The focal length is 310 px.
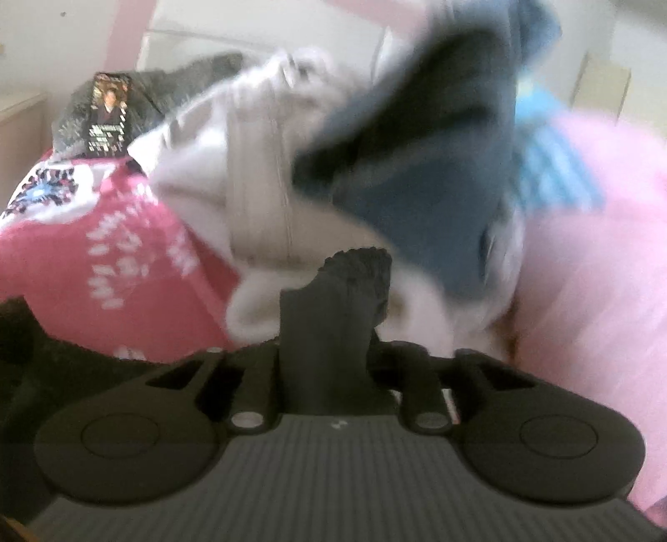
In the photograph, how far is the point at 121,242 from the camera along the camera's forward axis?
227 mm

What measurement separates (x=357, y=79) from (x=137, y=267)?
10.03 inches

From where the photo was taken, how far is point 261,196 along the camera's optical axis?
0.567 ft

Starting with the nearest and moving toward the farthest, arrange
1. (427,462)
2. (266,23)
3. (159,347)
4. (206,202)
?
(427,462) → (159,347) → (206,202) → (266,23)

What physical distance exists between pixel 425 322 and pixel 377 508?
0.495 ft

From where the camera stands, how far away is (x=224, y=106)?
20.2cm

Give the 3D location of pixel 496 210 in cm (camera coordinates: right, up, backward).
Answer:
(11.7, 4.0, -20.7)

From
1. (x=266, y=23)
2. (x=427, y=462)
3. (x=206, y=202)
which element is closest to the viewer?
(x=427, y=462)

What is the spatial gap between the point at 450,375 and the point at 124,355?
18.2 cm

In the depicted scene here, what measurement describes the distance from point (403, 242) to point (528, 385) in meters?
0.136

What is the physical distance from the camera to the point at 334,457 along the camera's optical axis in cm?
4.7

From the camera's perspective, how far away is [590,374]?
166 mm

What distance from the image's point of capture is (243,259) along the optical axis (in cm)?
18.8

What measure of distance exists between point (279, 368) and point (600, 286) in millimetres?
221

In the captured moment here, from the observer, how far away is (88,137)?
1.107 feet

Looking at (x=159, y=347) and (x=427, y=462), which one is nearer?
(x=427, y=462)

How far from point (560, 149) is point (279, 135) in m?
0.224

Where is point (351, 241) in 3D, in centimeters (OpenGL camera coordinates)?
(0.8, 1.4, -18.9)

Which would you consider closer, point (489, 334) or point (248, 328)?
point (248, 328)

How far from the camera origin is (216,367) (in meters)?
0.077

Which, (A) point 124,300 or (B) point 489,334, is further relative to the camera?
(B) point 489,334

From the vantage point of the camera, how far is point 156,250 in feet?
0.759

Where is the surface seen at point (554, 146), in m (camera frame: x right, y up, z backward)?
(0.183, 0.101, -0.202)
